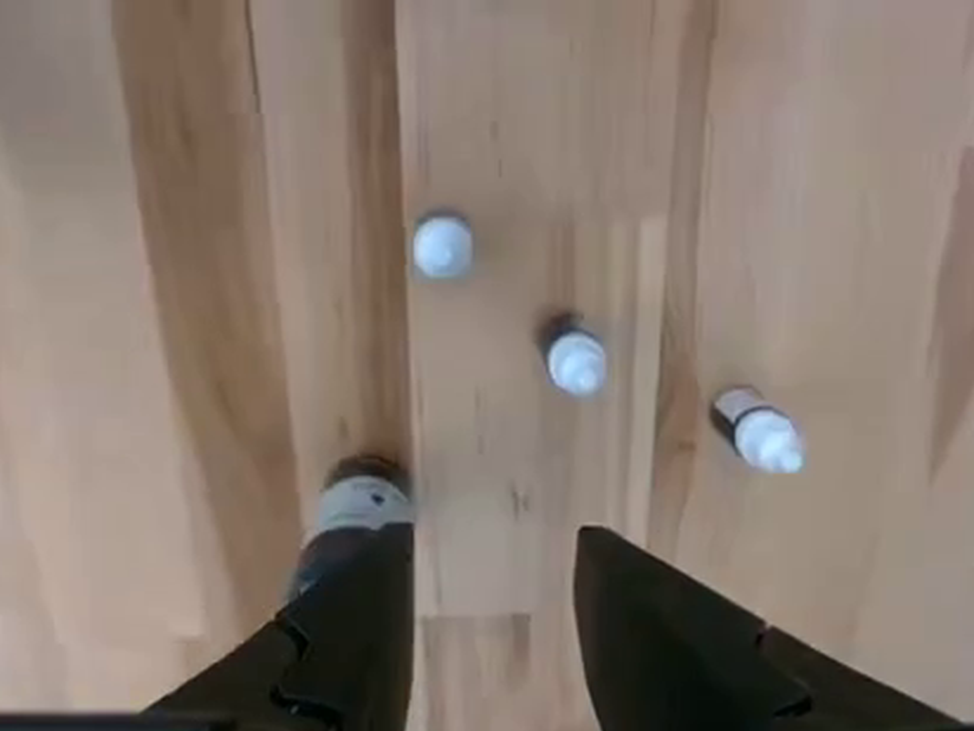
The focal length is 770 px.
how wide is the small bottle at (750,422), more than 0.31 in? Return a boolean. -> True
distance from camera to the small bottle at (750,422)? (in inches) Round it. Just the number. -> 10
